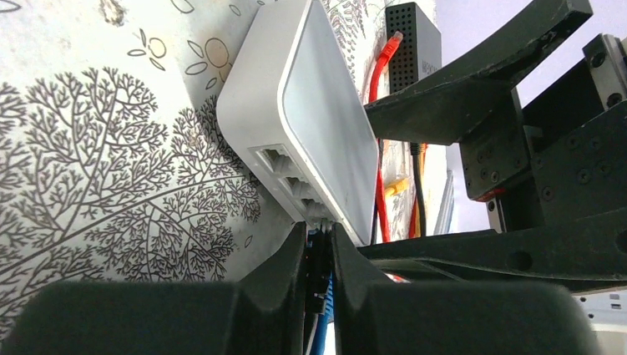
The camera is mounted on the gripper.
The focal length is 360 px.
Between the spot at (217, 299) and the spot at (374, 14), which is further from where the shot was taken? Of the spot at (374, 14) and the spot at (217, 299), the more distant from the viewpoint is the spot at (374, 14).
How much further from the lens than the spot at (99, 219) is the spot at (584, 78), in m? Along the optical axis, the spot at (584, 78) is offset behind the spot at (99, 219) by 0.070 m.
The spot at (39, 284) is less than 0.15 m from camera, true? Yes
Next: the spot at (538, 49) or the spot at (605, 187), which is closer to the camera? Of the spot at (538, 49) and the spot at (605, 187), the one in front from the camera's view is the spot at (605, 187).
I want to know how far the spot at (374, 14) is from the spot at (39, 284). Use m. The straight-line distance between the spot at (374, 14) and the spot at (39, 284) is 0.272 m.
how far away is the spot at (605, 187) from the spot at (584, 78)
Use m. Going straight from the spot at (584, 78) to the spot at (605, 187) covers 0.059 m.
